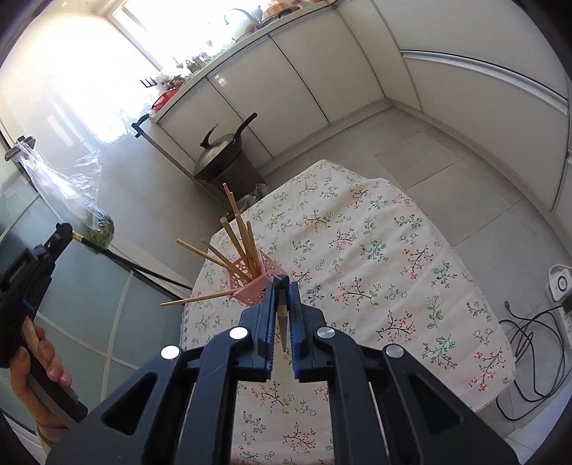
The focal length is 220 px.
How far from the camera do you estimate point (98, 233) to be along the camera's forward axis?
0.334 metres

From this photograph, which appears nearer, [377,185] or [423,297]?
[423,297]

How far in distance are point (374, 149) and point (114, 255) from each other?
112.2 centimetres

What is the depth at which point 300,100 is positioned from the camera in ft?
3.447

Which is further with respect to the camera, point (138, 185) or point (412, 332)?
point (138, 185)

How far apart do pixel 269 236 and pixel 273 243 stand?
3.4 cm

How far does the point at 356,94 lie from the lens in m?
1.027

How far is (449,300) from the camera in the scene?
22.5cm

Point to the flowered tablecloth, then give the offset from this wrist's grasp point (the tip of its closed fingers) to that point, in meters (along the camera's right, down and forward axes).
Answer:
[393,286], offset (0.165, 0.038, 0.164)

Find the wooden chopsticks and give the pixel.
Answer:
(240, 248)

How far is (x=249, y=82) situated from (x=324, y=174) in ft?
2.675

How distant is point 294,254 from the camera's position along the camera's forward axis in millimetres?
456

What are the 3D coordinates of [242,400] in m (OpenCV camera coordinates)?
(-0.071, 0.290, 0.306)

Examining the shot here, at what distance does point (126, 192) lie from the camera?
0.692 metres

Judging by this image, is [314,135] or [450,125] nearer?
[450,125]

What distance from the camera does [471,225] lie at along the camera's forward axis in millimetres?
475

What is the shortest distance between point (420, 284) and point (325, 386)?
200mm

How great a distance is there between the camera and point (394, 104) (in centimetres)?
103.8

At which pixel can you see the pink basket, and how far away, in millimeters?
(252,286), 333 millimeters

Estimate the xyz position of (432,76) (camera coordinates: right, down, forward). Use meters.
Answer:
(0.545, -0.581, 0.494)
